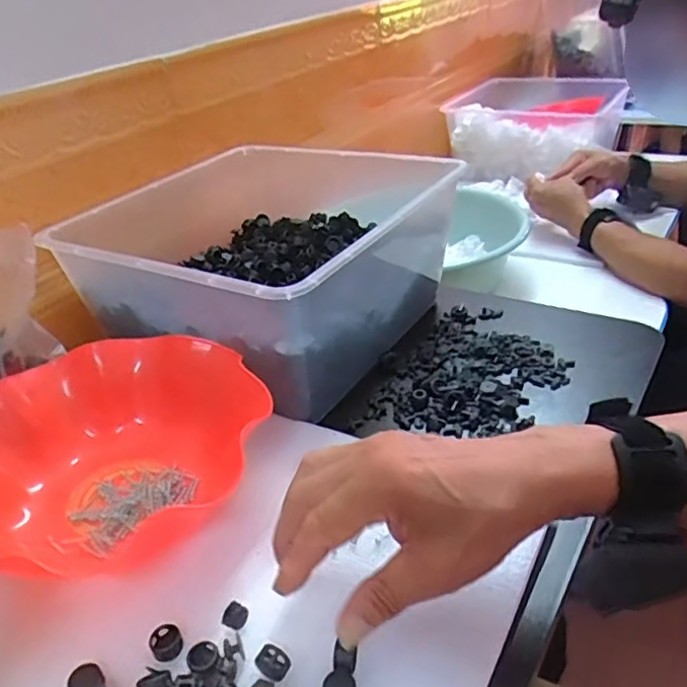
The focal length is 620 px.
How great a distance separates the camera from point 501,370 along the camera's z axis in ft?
1.801

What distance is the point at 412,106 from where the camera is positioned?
1162 mm

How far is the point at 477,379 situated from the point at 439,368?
0.123 feet

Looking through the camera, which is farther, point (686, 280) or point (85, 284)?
point (686, 280)

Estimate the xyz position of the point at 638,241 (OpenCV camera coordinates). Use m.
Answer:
(0.420, -0.145, 0.881)

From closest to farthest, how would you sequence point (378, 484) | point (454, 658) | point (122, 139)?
point (378, 484)
point (454, 658)
point (122, 139)

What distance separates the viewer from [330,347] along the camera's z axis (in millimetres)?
497

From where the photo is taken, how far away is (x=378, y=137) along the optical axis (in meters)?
1.166

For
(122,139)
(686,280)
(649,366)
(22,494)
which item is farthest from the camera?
(686,280)

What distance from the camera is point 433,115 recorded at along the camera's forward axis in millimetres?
1191

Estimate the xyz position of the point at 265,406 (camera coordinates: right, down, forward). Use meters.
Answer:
(-0.053, 0.044, 0.427)

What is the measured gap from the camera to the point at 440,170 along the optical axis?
0.630 meters

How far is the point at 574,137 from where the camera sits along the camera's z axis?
113.4 cm

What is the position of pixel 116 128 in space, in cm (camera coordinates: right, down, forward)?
(-22.7, -21.5, 61.7)

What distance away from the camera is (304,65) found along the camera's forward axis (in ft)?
2.909

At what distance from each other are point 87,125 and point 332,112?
0.566 meters

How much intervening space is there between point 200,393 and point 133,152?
295 mm

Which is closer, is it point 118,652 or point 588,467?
point 588,467

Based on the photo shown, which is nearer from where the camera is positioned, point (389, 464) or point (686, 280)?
point (389, 464)

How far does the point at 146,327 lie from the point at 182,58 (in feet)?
0.960

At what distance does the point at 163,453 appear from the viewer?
477mm

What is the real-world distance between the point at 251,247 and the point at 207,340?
249 millimetres

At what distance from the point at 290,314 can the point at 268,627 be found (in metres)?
0.210
